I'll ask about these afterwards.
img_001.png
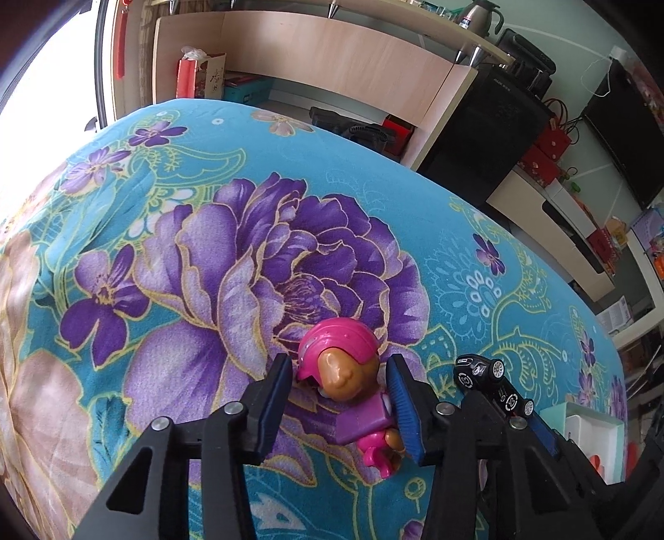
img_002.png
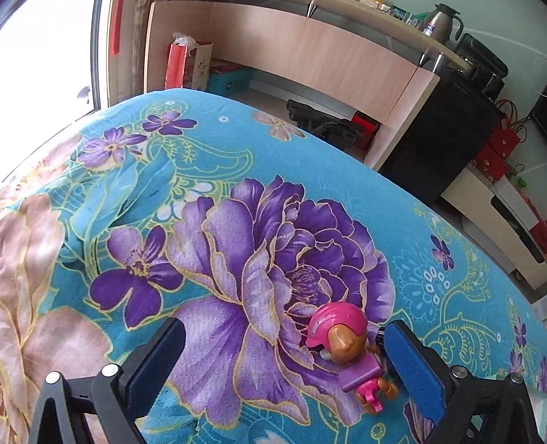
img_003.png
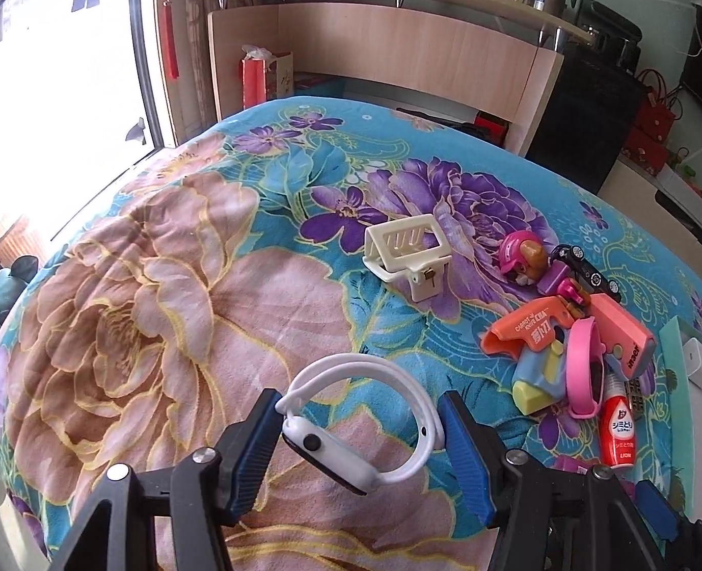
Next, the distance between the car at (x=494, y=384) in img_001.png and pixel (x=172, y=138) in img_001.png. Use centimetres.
Around 33.3 centimeters.
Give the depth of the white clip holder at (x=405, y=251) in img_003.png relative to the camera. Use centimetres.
It's roughly 19.3 centimeters from the lens.
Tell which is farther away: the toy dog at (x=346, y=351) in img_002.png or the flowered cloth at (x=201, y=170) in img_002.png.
The flowered cloth lies farther out.
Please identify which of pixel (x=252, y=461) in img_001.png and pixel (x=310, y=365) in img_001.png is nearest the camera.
The nearer one is pixel (x=252, y=461) in img_001.png.
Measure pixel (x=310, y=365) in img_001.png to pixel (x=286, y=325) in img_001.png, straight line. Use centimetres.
Somewhere around 3.3 centimeters.
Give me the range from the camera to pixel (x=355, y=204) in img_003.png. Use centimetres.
It's 24.4 centimeters away.
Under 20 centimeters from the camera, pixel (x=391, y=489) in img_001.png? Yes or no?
Yes
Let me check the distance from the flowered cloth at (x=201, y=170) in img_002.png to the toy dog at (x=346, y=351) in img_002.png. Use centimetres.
Close to 19.1 centimeters.
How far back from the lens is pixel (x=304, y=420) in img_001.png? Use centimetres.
Approximately 11.2 centimeters.
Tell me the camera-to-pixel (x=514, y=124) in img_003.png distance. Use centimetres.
Estimated at 103.4 centimeters.
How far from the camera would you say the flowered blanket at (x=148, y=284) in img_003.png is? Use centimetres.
The flowered blanket at (x=148, y=284) in img_003.png sits about 17.4 centimeters away.
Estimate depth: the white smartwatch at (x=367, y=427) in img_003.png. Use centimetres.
The white smartwatch at (x=367, y=427) in img_003.png sits about 14.1 centimeters away.
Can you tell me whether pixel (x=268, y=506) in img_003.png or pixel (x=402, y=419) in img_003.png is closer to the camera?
That's pixel (x=268, y=506) in img_003.png.
